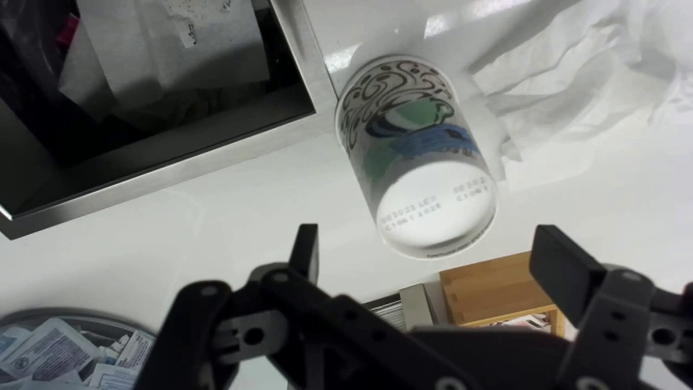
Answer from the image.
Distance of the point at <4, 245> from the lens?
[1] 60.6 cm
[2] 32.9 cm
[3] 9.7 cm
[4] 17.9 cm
2
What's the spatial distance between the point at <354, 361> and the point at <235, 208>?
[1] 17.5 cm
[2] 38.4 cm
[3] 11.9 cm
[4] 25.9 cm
4
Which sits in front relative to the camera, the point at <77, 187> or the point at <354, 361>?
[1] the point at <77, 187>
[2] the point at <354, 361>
2
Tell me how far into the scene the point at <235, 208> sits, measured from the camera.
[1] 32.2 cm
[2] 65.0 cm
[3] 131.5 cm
1
